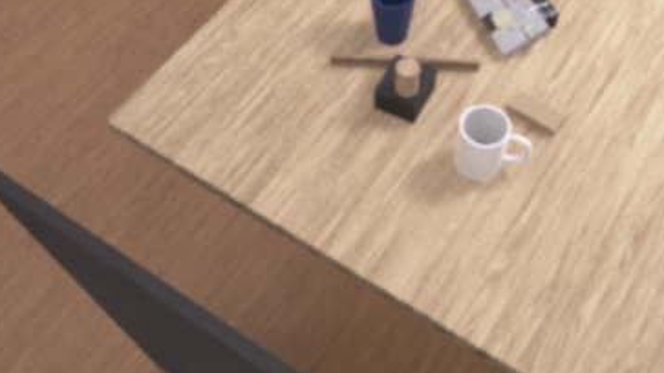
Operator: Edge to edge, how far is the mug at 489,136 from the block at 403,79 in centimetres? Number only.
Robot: 8
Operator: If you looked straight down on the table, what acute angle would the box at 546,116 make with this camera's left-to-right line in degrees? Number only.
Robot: 40
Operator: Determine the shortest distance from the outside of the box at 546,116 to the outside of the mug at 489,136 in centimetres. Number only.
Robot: 7
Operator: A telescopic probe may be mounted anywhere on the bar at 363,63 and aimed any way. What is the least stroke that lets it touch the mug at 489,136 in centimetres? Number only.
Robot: 13
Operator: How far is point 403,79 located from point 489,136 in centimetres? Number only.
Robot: 15
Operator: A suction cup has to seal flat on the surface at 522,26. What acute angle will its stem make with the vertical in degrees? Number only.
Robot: 27
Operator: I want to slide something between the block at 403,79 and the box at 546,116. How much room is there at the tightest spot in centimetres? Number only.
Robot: 12
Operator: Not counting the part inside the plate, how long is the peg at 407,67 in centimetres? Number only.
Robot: 5
